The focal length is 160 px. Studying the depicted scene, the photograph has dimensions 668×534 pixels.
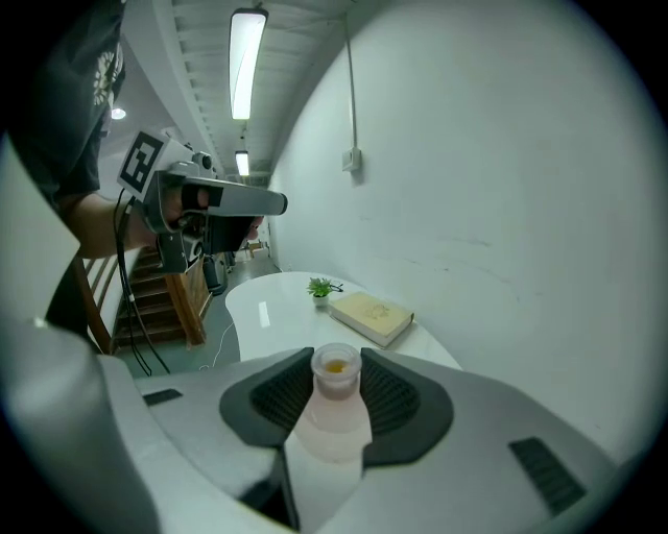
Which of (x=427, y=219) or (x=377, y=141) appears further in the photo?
(x=377, y=141)

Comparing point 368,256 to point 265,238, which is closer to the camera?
point 368,256

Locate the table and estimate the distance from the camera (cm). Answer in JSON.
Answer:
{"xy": [272, 304], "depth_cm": 60.8}

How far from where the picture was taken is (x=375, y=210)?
0.593 meters

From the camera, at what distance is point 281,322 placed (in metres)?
0.486

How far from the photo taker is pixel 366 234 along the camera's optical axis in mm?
664

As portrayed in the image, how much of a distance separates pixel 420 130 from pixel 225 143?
306.1 cm

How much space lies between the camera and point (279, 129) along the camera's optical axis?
187.2cm

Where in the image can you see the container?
[334,423]

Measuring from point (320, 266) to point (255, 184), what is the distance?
4018mm

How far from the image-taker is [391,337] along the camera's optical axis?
1.181 feet

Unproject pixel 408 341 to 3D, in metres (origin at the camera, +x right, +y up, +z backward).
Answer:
(0.189, -0.189, -0.364)

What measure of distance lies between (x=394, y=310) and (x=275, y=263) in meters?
4.153

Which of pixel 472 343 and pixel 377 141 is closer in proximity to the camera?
pixel 472 343

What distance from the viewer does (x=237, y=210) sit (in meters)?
0.127

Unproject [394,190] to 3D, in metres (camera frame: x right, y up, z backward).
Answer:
(0.202, 0.268, -0.492)

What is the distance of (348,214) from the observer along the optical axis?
0.766m

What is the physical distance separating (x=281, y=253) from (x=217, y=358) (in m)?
2.033

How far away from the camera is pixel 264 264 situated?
172.49 inches
